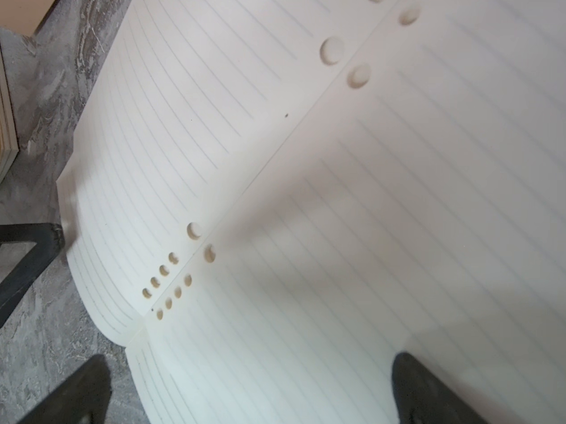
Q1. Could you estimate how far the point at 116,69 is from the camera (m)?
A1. 0.170 metres

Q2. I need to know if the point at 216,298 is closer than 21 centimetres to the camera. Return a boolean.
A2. True

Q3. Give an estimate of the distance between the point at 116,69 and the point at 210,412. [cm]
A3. 18.6 centimetres

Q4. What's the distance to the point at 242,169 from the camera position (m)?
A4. 0.123 metres

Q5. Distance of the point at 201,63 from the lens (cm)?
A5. 12.9 centimetres

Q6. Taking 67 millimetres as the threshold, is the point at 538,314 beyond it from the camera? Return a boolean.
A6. True

